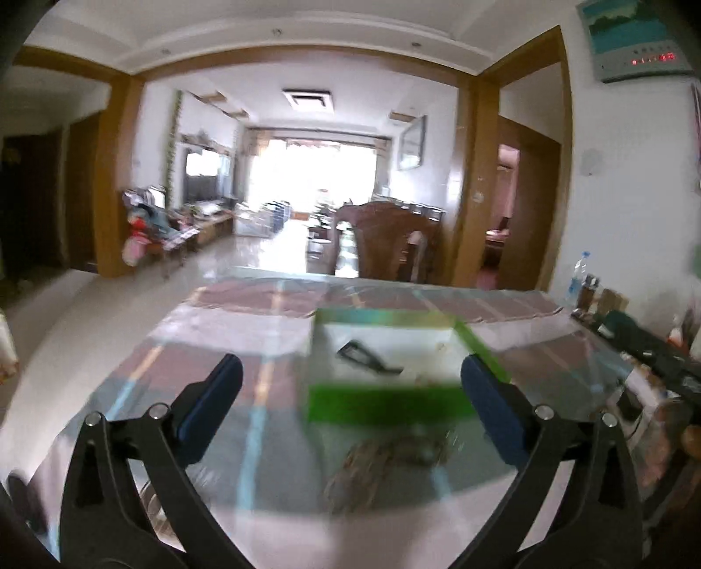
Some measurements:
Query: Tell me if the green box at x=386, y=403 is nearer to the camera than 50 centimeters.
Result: yes
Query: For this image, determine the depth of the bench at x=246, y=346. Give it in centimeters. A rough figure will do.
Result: roughly 43 centimeters
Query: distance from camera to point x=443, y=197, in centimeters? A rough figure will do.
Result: roughly 285 centimeters
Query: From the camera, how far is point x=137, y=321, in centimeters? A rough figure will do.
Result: roughly 162 centimeters
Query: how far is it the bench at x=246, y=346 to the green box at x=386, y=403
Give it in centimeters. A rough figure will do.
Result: roughly 27 centimeters
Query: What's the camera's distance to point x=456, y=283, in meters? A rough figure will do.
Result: roughly 2.39 meters
